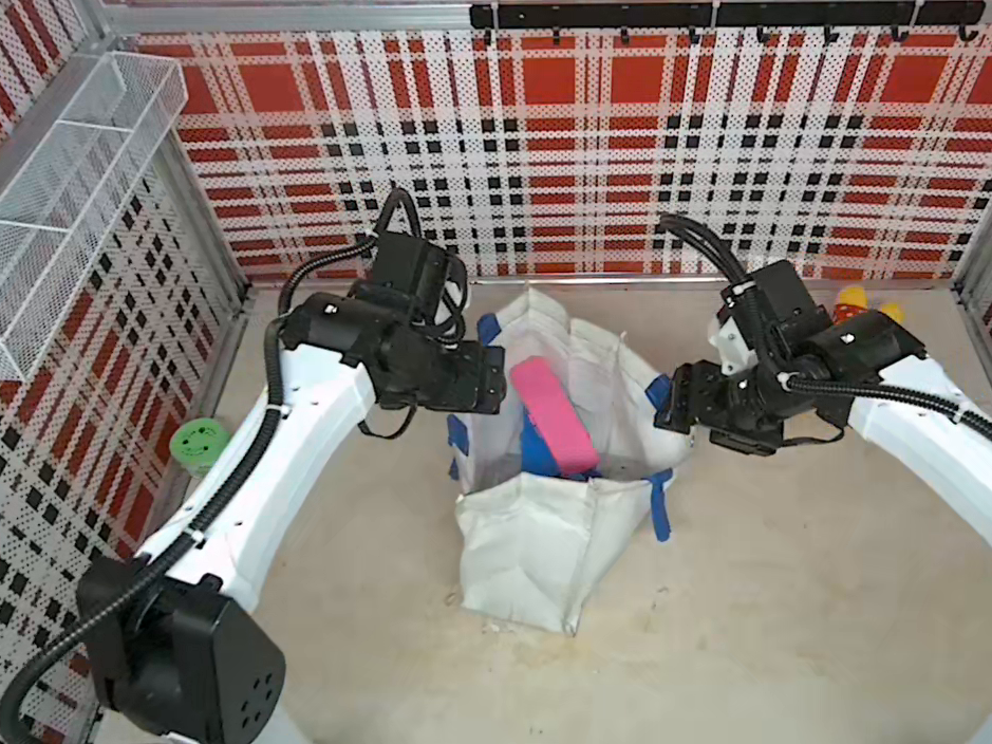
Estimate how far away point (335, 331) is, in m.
0.557
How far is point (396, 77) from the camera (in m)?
1.005
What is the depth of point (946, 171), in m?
1.122
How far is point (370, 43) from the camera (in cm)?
96.4
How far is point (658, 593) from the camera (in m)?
0.912
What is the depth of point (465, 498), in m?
0.726
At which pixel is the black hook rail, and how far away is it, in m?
(752, 21), 0.909 m
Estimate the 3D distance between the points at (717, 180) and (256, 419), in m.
0.827
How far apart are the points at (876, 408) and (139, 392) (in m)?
0.914
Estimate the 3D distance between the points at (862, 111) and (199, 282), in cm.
100.0
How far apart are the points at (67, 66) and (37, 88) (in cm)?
4.8
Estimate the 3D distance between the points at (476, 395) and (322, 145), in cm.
55.4
